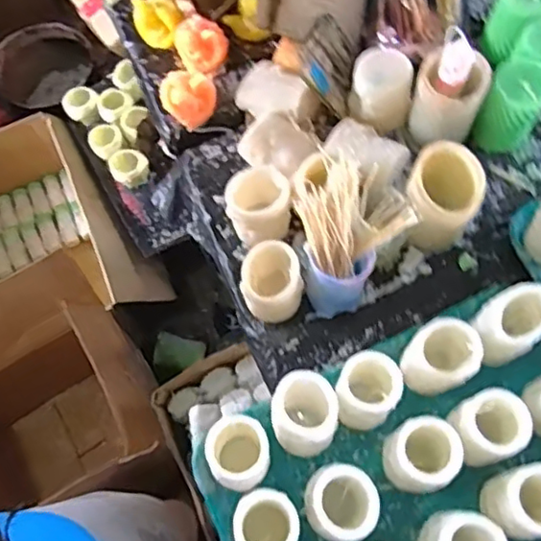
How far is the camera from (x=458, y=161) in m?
0.70

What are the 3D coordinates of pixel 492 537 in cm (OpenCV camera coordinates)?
(19.5, 23.5, 53.5)

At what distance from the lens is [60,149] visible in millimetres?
1380

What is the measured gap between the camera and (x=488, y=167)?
2.653 ft

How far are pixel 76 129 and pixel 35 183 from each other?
21.7 centimetres

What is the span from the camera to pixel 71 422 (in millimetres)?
1371

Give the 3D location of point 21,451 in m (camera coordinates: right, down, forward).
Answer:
(-0.552, 0.401, 1.357)

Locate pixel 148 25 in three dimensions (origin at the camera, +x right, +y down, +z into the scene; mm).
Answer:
(-168, -337, 850)

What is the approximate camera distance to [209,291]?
1.45 m

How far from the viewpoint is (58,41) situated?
1553 millimetres

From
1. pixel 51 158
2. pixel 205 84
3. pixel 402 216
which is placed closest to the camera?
pixel 402 216

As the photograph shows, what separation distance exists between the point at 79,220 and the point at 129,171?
26.7 cm

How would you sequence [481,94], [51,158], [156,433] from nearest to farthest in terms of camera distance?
[481,94]
[156,433]
[51,158]

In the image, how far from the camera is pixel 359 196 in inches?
26.29

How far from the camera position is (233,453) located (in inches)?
25.06

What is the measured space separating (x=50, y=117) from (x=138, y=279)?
0.43 metres

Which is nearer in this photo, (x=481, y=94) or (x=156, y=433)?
(x=481, y=94)

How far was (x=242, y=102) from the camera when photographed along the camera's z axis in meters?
0.81

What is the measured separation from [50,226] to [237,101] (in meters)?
0.85

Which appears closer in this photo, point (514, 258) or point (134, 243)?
point (514, 258)

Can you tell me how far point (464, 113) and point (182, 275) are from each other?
833mm

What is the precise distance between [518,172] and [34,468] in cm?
115.5

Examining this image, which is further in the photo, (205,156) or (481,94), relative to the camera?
(205,156)
